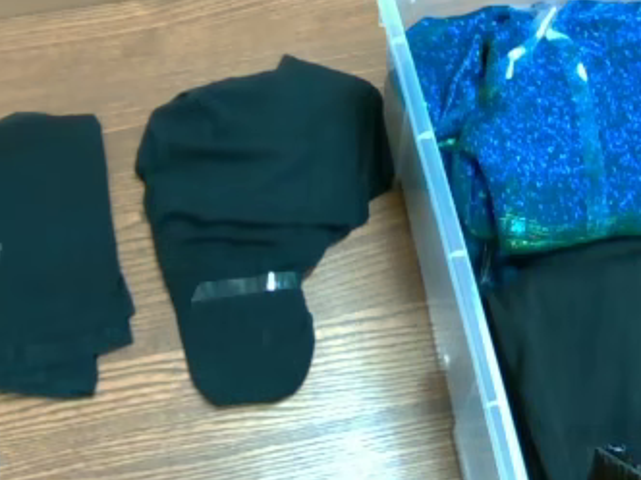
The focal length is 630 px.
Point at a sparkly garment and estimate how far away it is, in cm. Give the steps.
Location: (591, 126)
Edge pixels: (569, 3), (608, 235)
Size in pixels = √((608 − 569)² + (235 − 3)²) = 235 px
Actual size ≈ 15.3 cm
Depth = focal length × actual size / size in pixels = 630 × 15.3 / 235 = 41.0 cm
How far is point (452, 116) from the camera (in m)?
0.401
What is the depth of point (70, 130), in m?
0.510
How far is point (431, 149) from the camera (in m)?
0.363
